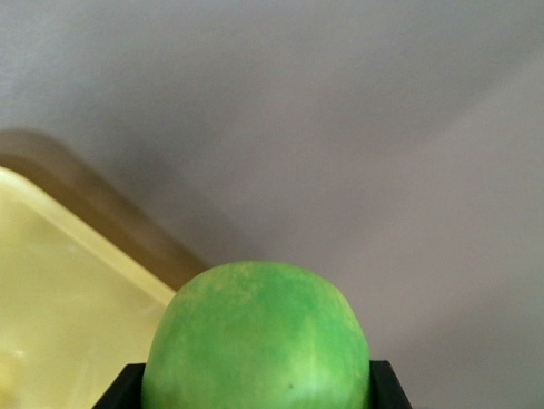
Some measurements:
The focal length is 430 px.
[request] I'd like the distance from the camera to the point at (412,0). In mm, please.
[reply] 251 millimetres.
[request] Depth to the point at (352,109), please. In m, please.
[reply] 0.283 metres.
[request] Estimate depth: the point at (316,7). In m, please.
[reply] 0.249 metres.
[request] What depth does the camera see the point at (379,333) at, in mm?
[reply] 400 millimetres.
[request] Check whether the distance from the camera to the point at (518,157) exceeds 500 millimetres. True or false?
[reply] False.
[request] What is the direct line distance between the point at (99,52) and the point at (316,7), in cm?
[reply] 12.8 centimetres.
